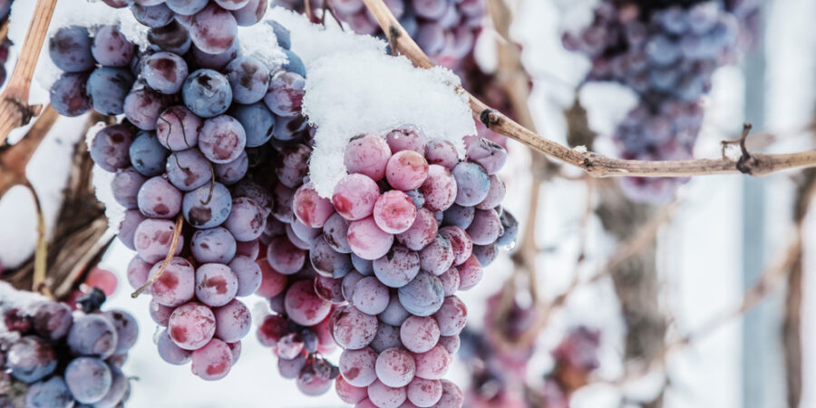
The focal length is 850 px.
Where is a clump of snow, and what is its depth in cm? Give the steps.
Position in the image: (367, 95)
Opposite edges: (273, 17), (474, 128)
Size in the image = √((474 - 273)² + (128 - 17)²) = 230 px
True size ≈ 7.1 cm
Distance = focal length × true size / size in the image = 850 × 7.1 / 230 = 26.2 cm
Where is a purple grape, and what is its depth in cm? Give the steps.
Position in the image: (207, 206)
Opposite edges: (184, 216), (229, 195)
Size in the image = √((229 - 184)² + (216 - 195)²) = 50 px
True size ≈ 1.5 cm
Distance = focal length × true size / size in the image = 850 × 1.5 / 50 = 25.5 cm
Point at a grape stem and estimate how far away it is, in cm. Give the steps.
Position in the image: (166, 258)
Opposite edges: (134, 298), (183, 218)
Size in the image = √((183 - 134)² + (298 - 218)²) = 94 px
True size ≈ 2.7 cm
Distance = focal length × true size / size in the image = 850 × 2.7 / 94 = 24.4 cm
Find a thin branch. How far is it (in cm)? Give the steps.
Position in the image: (602, 272)
Opposite edges: (513, 344), (675, 205)
Size in the image = √((675 - 513)² + (344 - 205)²) = 213 px
True size ≈ 13.3 cm
Distance = focal length × true size / size in the image = 850 × 13.3 / 213 = 53.1 cm
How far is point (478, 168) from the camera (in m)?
0.255
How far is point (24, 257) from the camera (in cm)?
33.3
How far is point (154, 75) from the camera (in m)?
0.244
